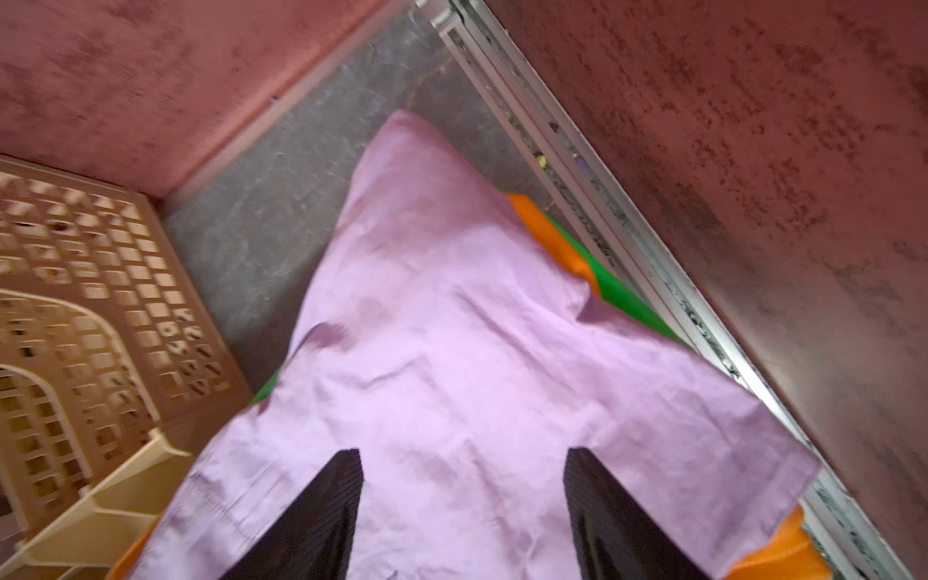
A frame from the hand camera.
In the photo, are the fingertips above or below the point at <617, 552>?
Above.
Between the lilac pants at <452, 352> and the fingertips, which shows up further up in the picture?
The lilac pants at <452, 352>.
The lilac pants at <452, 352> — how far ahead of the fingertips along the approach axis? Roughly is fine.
Roughly 8 centimetres.
